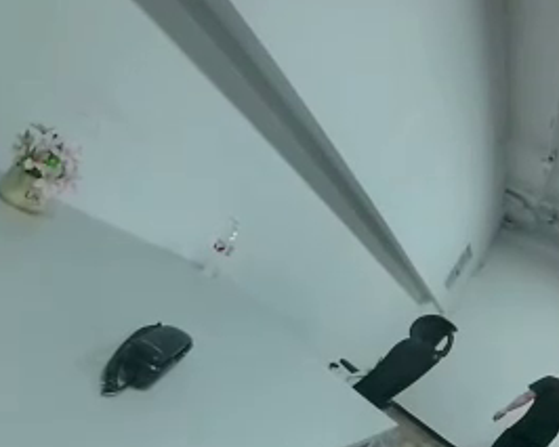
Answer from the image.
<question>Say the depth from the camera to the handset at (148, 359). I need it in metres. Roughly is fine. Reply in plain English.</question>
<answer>Its depth is about 0.4 meters.</answer>
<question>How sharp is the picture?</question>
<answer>Somewhat soft and blurry</answer>
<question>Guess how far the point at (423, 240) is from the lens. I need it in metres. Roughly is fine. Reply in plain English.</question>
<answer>Around 2.2 meters.</answer>
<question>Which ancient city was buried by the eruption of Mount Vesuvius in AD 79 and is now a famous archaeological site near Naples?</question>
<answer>The city was Pompeii.</answer>
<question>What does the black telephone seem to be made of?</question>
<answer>Plastic</answer>
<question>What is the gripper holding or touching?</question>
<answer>Nothing that can be seen</answer>
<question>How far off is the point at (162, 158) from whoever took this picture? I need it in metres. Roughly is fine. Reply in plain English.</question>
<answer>I'd estimate 1.1 meters.</answer>
